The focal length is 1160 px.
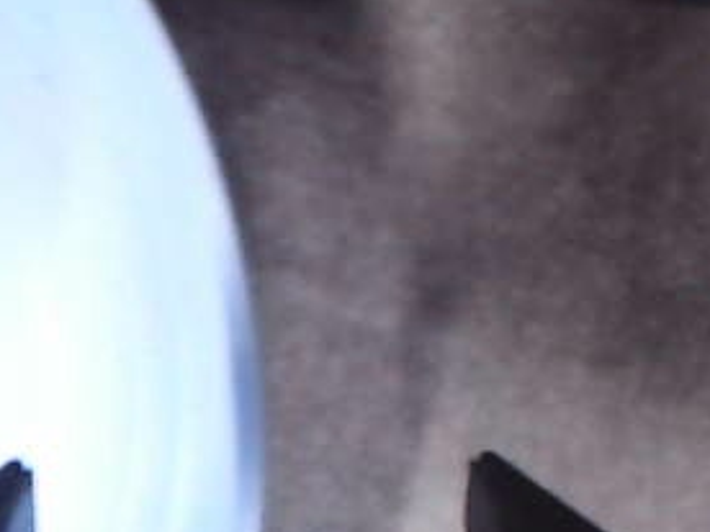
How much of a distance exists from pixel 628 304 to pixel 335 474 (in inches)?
1.77

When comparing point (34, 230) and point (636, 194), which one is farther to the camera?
point (34, 230)

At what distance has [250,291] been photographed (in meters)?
0.160

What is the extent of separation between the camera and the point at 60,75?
160 mm

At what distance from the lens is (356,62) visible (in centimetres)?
15.2

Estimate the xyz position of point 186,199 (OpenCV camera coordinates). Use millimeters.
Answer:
(-22, -9, 152)

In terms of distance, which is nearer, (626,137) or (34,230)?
(626,137)

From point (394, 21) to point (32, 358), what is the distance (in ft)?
0.236

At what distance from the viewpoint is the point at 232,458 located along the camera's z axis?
0.145 metres

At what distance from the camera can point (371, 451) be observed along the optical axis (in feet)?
0.514

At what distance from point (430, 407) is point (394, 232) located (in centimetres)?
2.3

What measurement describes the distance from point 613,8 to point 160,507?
89mm

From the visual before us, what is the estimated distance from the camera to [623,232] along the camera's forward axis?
0.143 meters

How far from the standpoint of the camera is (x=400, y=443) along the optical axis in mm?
155

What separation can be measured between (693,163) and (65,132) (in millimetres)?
84

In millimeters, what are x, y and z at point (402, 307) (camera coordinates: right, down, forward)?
(6, 5, 154)

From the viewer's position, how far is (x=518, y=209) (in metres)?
0.147

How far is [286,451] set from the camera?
16.1cm

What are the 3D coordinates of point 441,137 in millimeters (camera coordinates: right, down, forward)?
(11, -17, 150)
